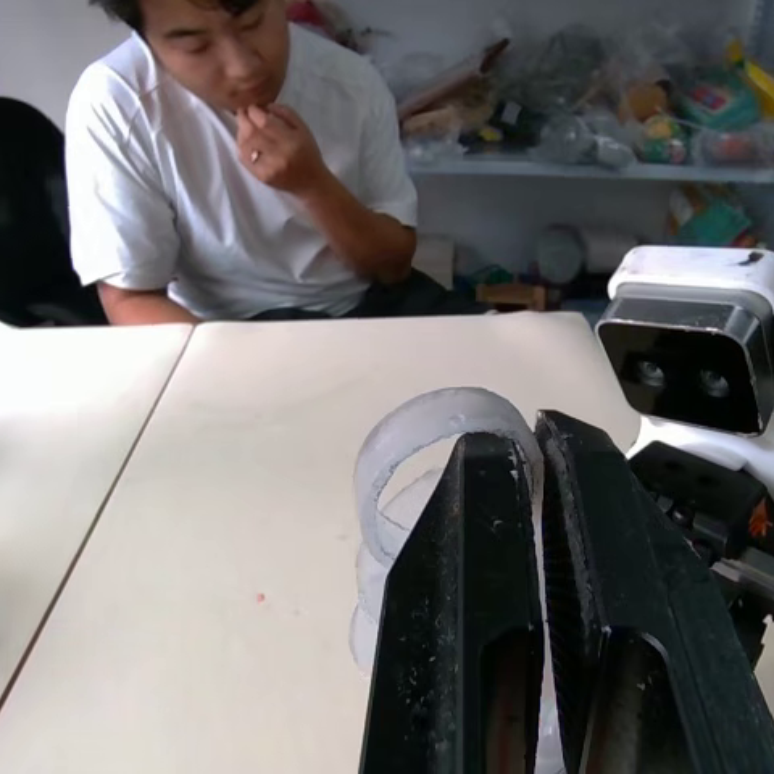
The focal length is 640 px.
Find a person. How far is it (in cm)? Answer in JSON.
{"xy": [237, 162], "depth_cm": 79.9}
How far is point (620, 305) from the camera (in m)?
0.156
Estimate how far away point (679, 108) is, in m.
1.466
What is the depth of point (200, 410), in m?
0.488
